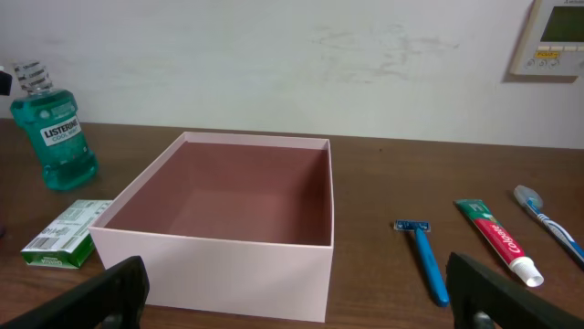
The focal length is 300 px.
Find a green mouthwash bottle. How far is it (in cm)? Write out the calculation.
Position in the image: (43, 111)
Edges: (23, 63), (80, 183)
Apparent size = sqrt((80 - 23)**2 + (183 - 63)**2) = 133 px
Actual size ~ 17.4 cm
Depth = focal length * actual size / apparent size = 300 * 17.4 / 133 = 39.2 cm
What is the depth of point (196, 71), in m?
0.595
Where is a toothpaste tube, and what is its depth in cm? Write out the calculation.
Position in the image: (473, 208)
Edges: (466, 199), (539, 285)
Apparent size = sqrt((539 - 466)**2 + (285 - 199)**2) = 113 px
Actual size ~ 13.6 cm
Depth = focal length * actual size / apparent size = 300 * 13.6 / 113 = 36.1 cm
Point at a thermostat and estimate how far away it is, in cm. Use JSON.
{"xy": [550, 50], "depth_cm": 49.5}
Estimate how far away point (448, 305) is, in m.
0.277
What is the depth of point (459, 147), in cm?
59.0
